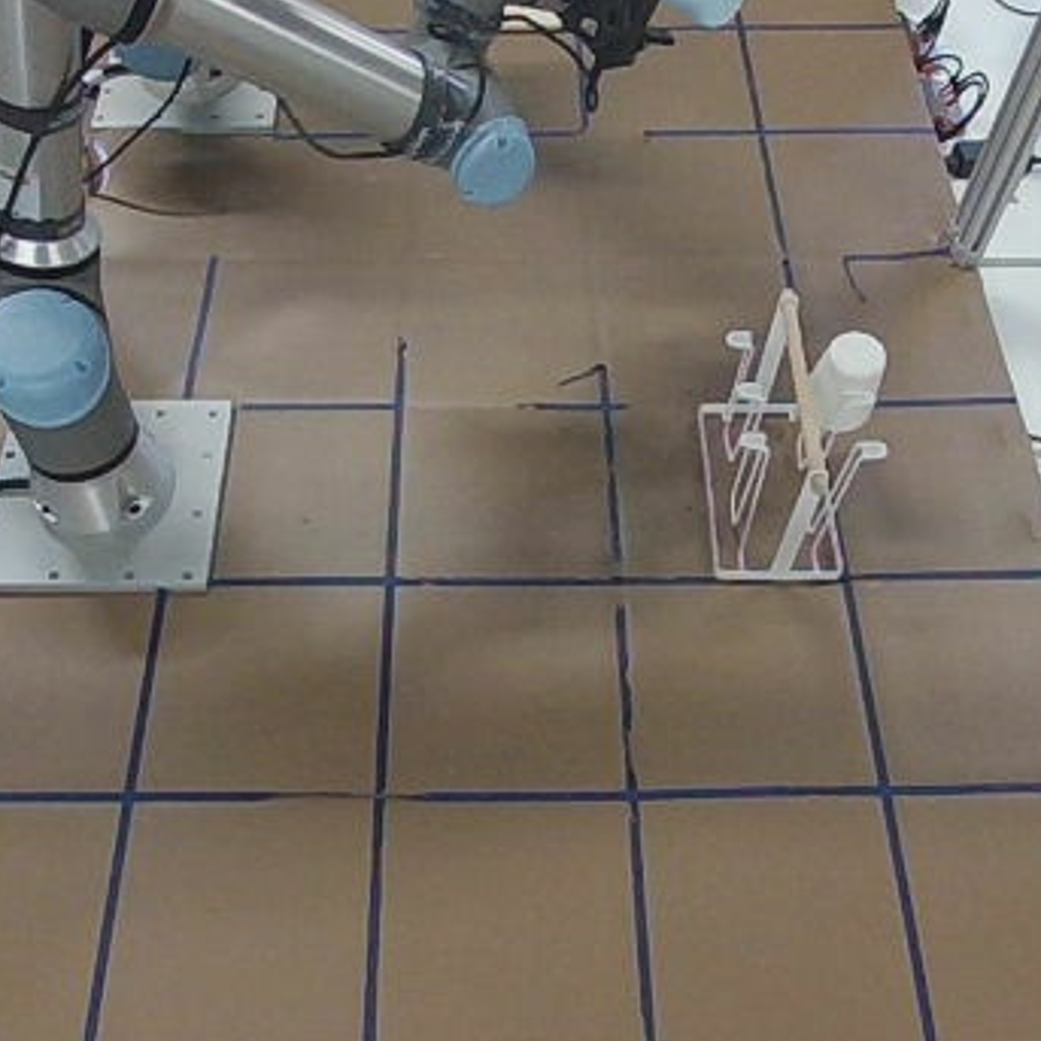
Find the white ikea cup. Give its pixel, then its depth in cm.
(848, 380), 112.0 cm
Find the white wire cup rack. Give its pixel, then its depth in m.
(775, 484), 1.237 m
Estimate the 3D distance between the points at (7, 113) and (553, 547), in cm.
64.3
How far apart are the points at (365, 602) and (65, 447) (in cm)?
32.8
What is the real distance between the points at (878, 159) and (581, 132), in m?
0.402
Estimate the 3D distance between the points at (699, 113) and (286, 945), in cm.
124.1
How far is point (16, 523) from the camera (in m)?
1.205
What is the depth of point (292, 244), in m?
1.440
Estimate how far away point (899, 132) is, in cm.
153.2
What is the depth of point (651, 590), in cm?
117.5
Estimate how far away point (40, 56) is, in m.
0.915
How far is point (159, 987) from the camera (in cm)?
97.8
